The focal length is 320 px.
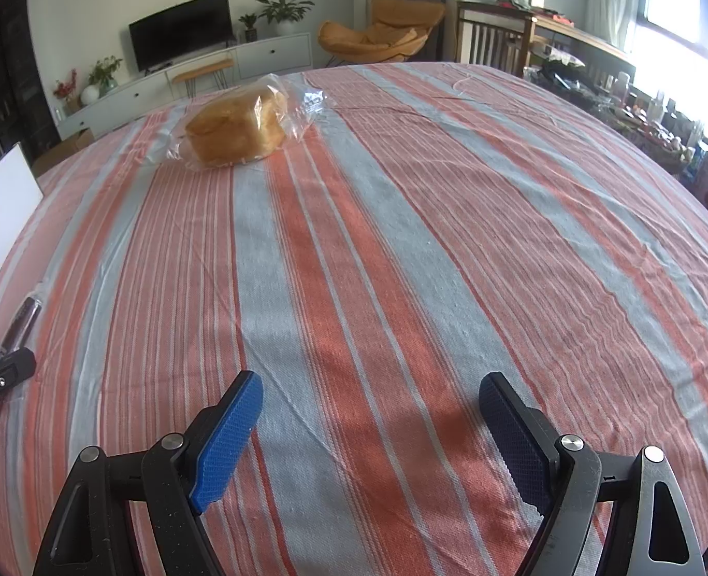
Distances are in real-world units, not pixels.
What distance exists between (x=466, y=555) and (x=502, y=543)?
1.4cm

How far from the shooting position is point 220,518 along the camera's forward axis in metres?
0.09

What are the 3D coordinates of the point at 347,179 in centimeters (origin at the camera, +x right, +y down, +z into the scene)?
(-0.5, -7.5, 21.4)

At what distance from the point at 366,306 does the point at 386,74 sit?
44.2 cm

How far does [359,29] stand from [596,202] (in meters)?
2.72

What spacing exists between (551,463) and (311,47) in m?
2.87

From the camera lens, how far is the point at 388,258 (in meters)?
0.16

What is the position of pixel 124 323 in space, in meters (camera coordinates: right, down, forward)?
(-0.128, 0.019, 0.144)

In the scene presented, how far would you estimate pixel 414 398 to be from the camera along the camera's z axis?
4.56 inches

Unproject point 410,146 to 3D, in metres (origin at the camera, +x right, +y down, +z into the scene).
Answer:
(0.046, -0.117, 0.244)

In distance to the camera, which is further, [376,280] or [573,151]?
[573,151]

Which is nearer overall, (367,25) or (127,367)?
(127,367)

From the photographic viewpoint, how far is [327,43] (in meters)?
1.48

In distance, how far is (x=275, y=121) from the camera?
0.746 ft

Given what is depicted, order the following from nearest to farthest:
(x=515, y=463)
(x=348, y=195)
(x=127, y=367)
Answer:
1. (x=515, y=463)
2. (x=127, y=367)
3. (x=348, y=195)

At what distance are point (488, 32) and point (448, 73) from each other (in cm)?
174.8

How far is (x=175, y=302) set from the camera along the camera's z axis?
0.15 meters

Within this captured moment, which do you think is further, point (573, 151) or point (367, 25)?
point (367, 25)

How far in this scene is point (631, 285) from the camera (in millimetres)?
143

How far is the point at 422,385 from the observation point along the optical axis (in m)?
0.12

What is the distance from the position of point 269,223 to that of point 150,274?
81mm

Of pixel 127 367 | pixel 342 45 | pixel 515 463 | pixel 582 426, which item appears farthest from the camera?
pixel 342 45

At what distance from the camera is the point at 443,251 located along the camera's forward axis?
165 millimetres
